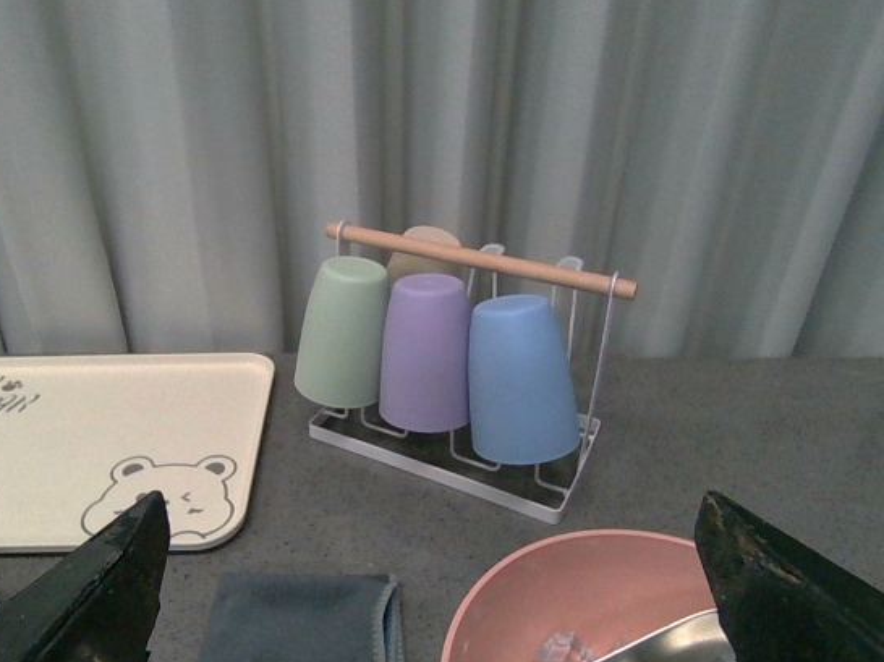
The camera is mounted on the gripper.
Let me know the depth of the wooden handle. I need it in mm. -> about 494mm
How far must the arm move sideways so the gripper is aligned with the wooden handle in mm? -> 121mm to the right
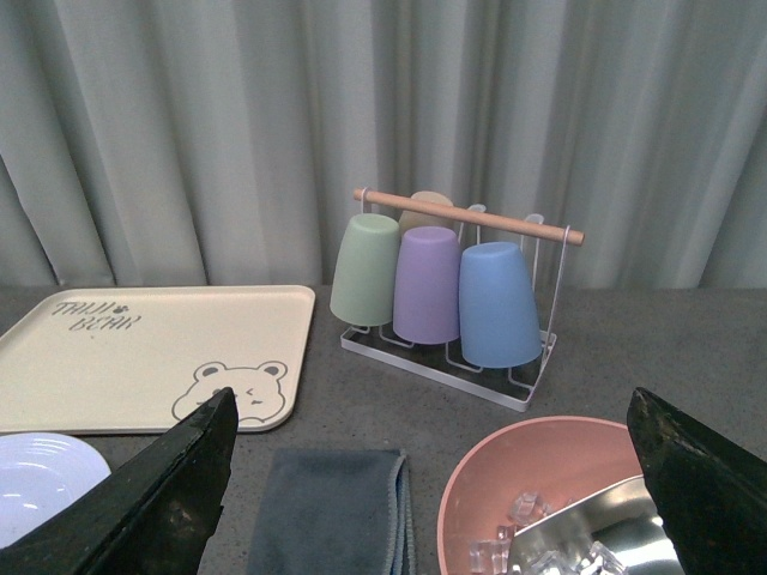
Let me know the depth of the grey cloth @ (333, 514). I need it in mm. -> about 384mm
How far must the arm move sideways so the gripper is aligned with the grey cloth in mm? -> 49mm to the left
